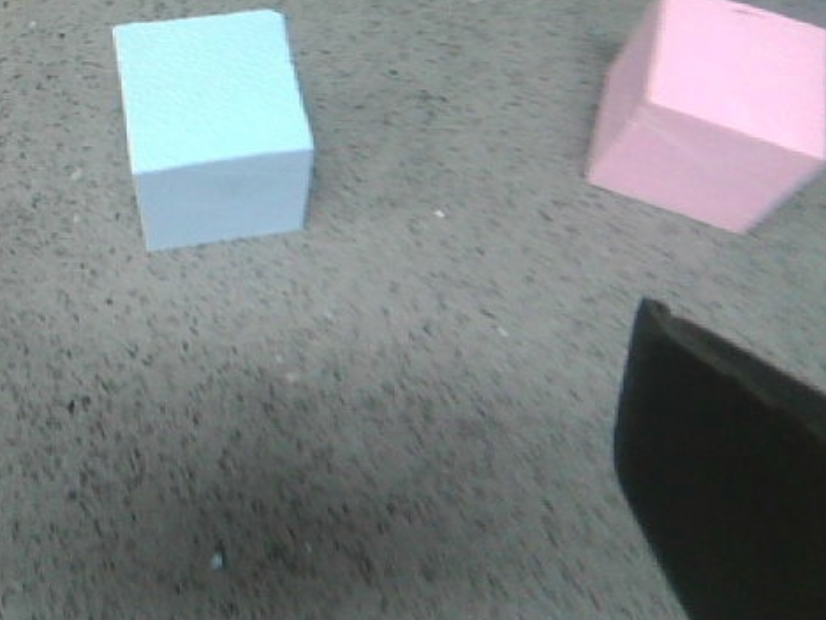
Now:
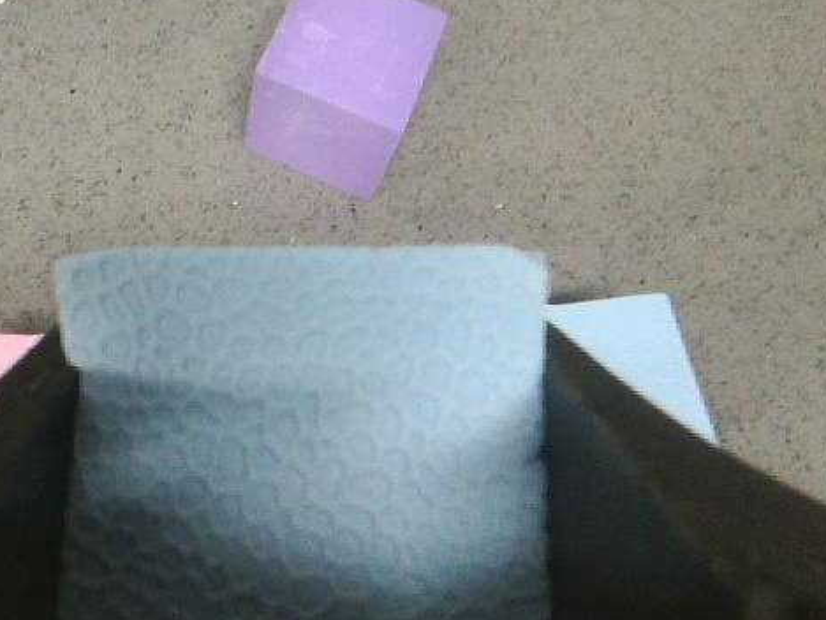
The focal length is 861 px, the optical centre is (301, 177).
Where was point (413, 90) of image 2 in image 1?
out of view
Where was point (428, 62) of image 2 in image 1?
out of view
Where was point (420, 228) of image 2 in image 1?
out of view
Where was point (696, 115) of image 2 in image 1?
out of view
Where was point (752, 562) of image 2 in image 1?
on the gripper
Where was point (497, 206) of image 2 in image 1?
out of view
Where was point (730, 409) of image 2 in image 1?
out of view
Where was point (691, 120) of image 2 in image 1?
out of view
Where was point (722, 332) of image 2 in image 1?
out of view
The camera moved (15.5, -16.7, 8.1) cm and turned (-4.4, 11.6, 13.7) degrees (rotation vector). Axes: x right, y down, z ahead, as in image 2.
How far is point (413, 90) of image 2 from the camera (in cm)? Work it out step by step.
Match in image 1: out of view, so can't triangulate
Depth ≈ 32.0 cm
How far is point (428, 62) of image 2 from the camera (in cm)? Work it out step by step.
Match in image 1: out of view, so can't triangulate
Depth ≈ 32.7 cm
